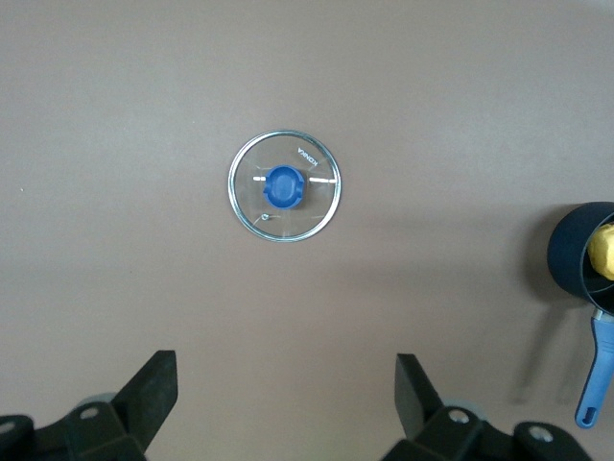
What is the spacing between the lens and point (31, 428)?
4.04 inches

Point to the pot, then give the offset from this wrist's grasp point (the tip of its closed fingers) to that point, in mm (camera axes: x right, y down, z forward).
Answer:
[573,259], offset (392, -26, 371)

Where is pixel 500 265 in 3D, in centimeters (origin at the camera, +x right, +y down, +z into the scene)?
(31.0, 5.0, 60.3)

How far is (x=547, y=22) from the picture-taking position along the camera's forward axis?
1.801 ft

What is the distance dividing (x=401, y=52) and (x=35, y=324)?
71.9cm

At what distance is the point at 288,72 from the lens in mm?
551

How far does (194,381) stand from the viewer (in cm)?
62.3

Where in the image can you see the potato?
(604, 252)

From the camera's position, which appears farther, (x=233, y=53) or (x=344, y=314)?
(x=344, y=314)

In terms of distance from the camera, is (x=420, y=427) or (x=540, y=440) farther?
(x=420, y=427)

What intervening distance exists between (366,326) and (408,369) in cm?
49.4

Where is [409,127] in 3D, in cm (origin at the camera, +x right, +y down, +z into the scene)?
(15.2, -16.4, 56.7)

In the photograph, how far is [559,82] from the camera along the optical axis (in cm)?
56.2

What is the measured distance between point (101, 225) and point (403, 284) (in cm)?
48.9

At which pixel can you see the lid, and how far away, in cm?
(285, 186), 52.0 cm

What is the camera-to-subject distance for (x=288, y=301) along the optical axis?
60.4cm

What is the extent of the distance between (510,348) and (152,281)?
23.85 inches

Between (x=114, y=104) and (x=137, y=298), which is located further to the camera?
(x=137, y=298)

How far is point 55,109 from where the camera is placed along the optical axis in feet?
1.81

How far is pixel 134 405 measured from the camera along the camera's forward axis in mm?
116
